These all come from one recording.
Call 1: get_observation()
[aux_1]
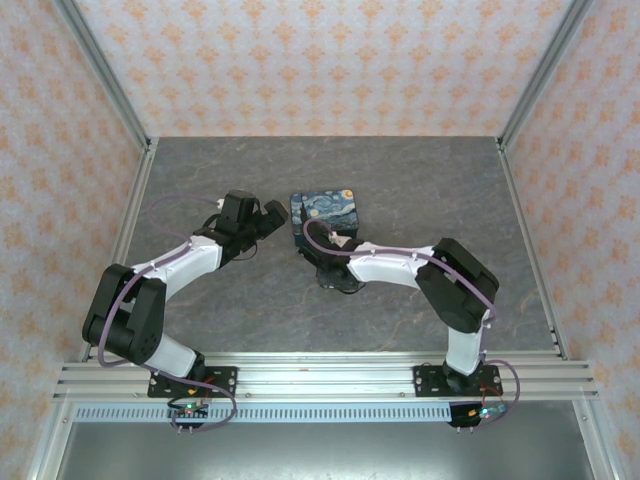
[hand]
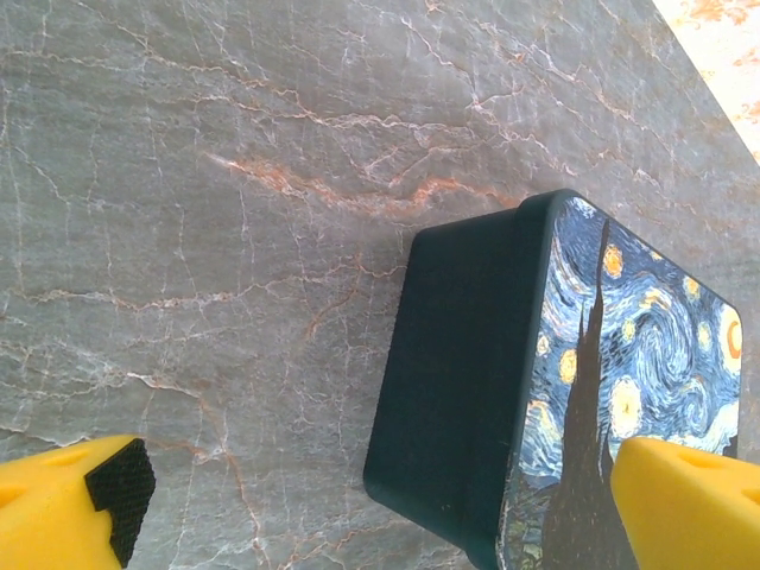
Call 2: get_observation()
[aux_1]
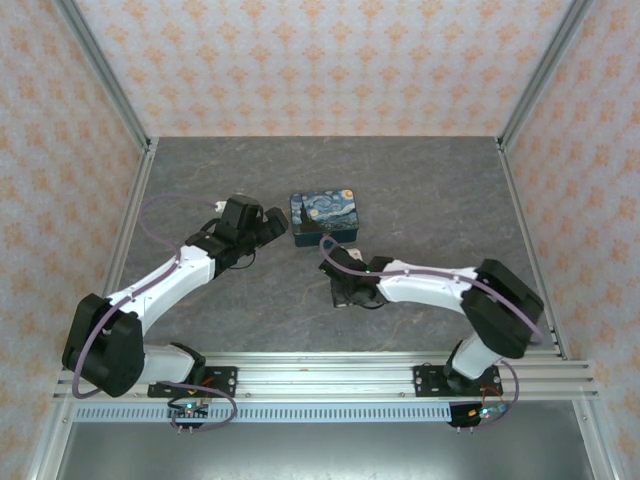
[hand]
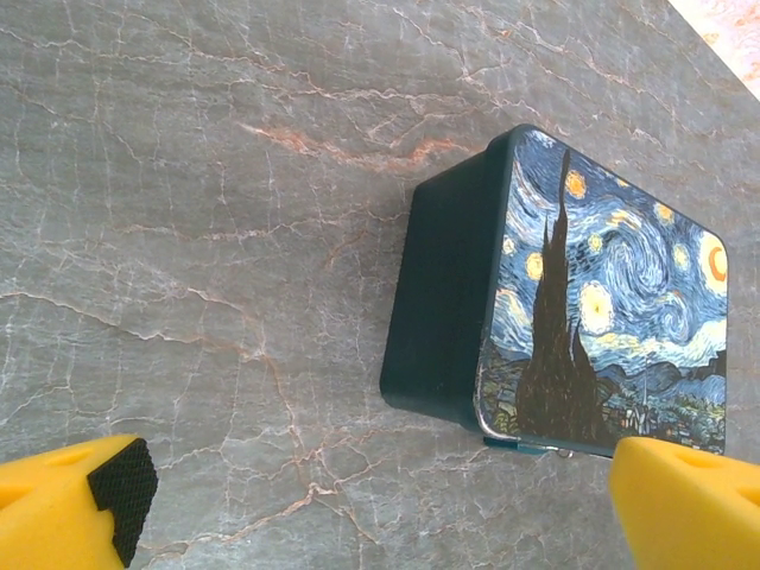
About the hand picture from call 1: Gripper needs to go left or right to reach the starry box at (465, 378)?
right

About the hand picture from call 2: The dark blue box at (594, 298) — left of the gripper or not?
no

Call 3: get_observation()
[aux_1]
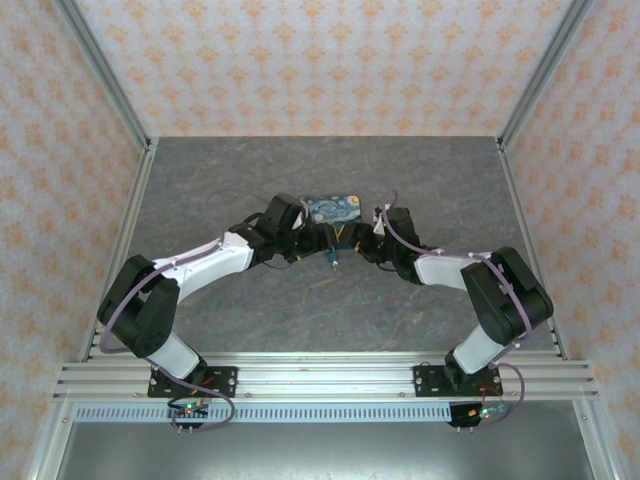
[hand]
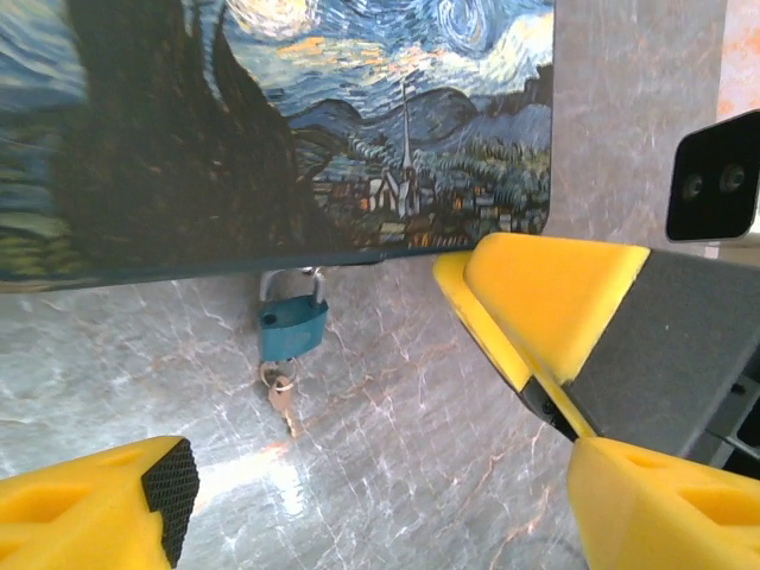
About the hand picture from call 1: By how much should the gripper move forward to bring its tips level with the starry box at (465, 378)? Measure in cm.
6.2 centimetres

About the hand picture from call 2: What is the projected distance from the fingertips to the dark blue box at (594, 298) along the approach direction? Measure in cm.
11.3 centimetres

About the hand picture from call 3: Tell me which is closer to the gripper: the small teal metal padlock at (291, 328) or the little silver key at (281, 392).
the small teal metal padlock

